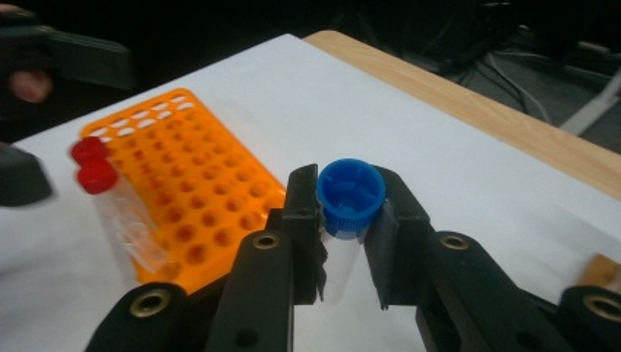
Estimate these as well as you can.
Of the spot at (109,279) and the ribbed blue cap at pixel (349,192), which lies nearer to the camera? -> ribbed blue cap at pixel (349,192)
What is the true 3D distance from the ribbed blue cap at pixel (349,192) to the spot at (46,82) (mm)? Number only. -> 191
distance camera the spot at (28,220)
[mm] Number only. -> 321
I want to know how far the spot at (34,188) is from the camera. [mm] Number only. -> 121
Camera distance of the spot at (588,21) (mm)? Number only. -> 1213
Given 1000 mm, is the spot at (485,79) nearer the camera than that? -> No.
